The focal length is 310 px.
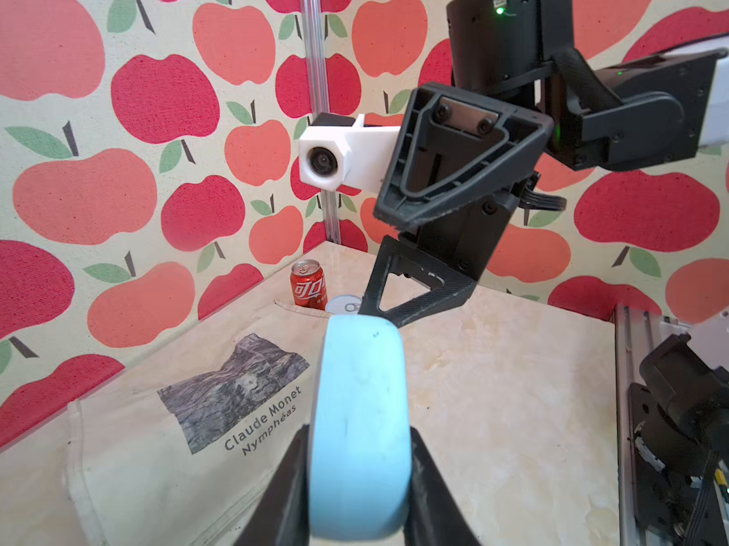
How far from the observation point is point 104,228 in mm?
507

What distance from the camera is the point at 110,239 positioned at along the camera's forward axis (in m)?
0.52

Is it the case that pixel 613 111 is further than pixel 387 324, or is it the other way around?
pixel 613 111

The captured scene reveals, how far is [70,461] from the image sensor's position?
11.87 inches

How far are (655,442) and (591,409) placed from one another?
7.8 cm

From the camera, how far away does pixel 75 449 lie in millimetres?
317

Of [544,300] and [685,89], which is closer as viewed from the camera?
[685,89]

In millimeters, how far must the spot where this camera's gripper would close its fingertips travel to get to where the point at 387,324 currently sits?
35

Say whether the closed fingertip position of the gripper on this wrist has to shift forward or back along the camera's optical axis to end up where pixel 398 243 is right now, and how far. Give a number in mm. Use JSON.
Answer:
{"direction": "forward", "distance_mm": 94}

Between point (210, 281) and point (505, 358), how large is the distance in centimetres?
62.3

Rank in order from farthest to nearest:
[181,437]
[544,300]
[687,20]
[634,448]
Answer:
[544,300] > [687,20] > [634,448] > [181,437]

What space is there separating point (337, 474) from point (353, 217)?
89.1 cm

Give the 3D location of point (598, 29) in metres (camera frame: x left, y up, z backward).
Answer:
(-0.365, 0.358, -0.482)

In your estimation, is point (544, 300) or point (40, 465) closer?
point (40, 465)

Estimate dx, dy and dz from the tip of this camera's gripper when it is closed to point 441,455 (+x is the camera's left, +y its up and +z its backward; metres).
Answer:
(-0.101, -0.171, -0.305)

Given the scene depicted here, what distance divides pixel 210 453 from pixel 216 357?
242mm

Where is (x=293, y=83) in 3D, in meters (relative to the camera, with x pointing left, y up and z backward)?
(0.180, 0.447, -0.758)

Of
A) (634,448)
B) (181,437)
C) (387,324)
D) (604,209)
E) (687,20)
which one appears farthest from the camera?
(604,209)

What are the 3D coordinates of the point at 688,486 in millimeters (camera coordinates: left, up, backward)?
(-352, -217, -348)

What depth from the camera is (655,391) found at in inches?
13.51

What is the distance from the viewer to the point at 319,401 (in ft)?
0.27

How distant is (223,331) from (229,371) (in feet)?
0.62

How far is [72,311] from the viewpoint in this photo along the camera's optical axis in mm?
493

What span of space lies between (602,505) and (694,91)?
0.39 m

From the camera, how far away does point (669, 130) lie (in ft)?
0.54

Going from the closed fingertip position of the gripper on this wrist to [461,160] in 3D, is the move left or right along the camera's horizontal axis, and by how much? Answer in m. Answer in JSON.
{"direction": "right", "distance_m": 0.041}

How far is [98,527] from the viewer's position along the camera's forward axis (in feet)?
0.92
